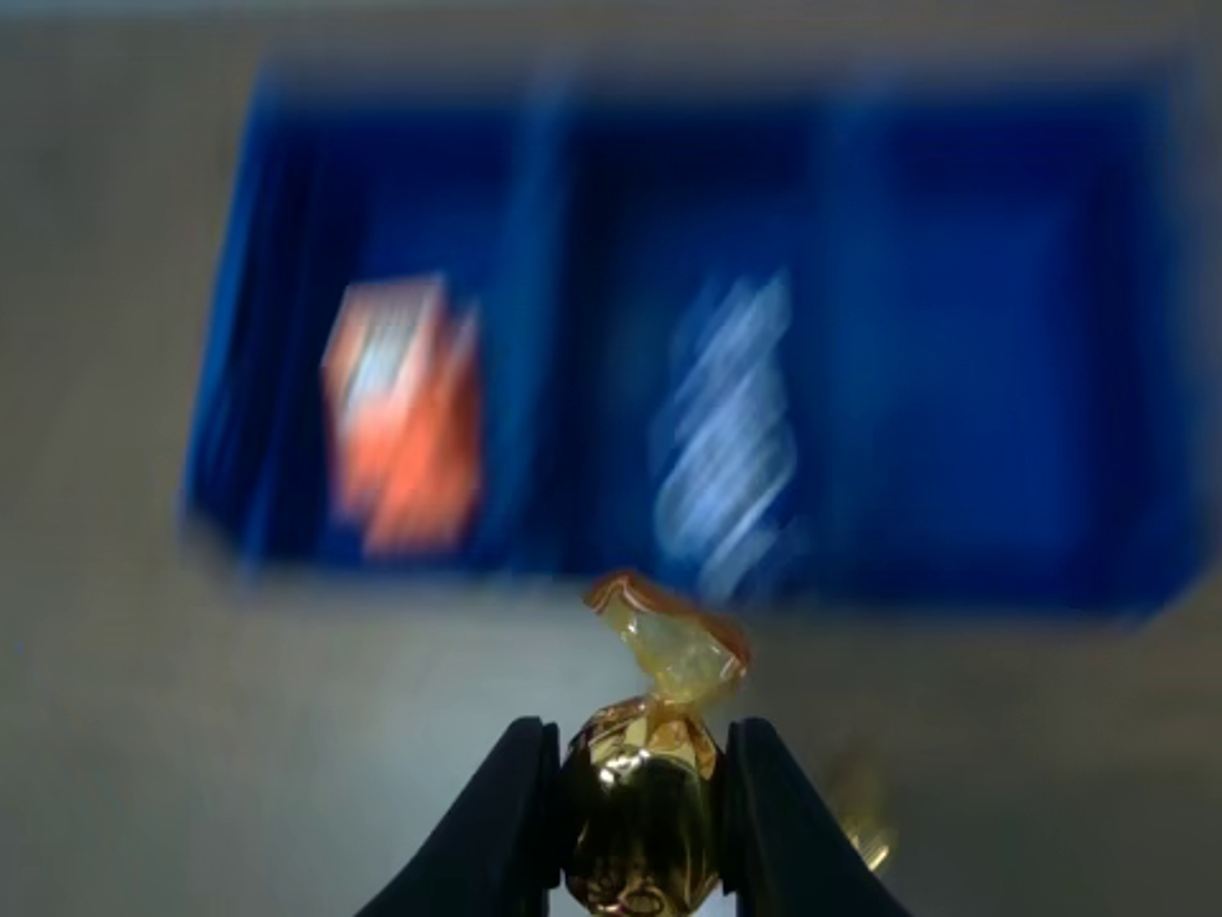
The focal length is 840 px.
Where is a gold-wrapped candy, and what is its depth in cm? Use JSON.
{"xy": [642, 752], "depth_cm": 8.9}
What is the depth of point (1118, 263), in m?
0.272
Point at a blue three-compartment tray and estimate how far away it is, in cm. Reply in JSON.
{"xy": [971, 217], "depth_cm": 33.3}
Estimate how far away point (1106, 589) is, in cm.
27.3
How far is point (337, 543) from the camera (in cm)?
30.1
